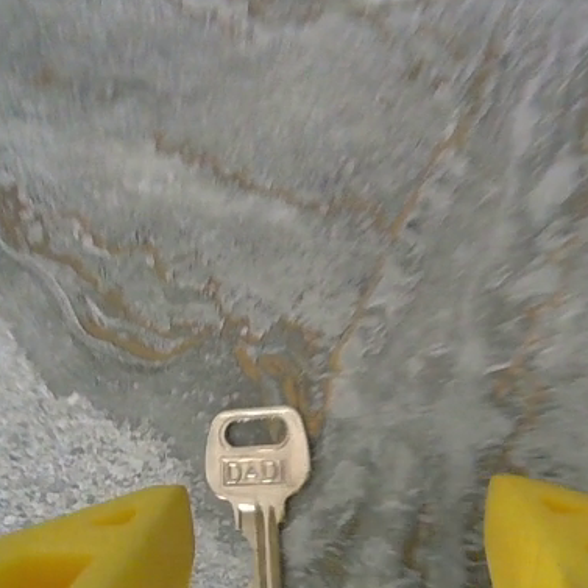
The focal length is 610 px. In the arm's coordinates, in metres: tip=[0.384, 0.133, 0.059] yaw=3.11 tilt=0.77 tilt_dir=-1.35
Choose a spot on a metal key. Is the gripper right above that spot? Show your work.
Metal key: at (255, 478)
Where the gripper would land: (382, 497)
Offset right in the picture ≈ -0.029 m
Offset up in the picture ≈ 0.004 m
Picture right, in the arm's axes = (cos(yaw), sin(yaw)) = (cos(3.11), sin(3.11)) = (-1.000, 0.032)
Picture up, in the arm's axes = (-sin(yaw), cos(yaw)) = (-0.032, -1.000)
Move = offset right · picture right + offset up · picture up = -0.029 · (-1.000, 0.032) + 0.004 · (-0.032, -1.000) = (0.029, -0.005) m
Target = tip + move = (0.384, 0.133) + (0.029, -0.005) = (0.413, 0.128) m
Length of the move = √(0.029² + (-0.005)²) = 0.029 m
Lined up (within 0.02 m)? 0.029 ≥ 0.02, so no
